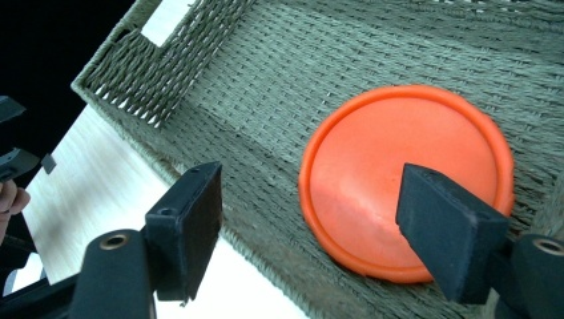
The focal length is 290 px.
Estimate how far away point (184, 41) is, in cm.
34.6
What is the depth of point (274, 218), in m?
0.27
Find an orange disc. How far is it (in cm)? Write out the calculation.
Location: (414, 124)
Opposite edges: (322, 247), (481, 113)
Span in pixels = sqrt((481 - 322)^2 + (247 - 113)^2) = 208 px
Physical span ≈ 14.8 cm
Depth = focal length * physical span / span in pixels = 290 * 14.8 / 208 = 20.6 cm
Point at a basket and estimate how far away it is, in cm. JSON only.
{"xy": [224, 96], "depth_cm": 35.5}
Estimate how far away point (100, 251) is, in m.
0.06
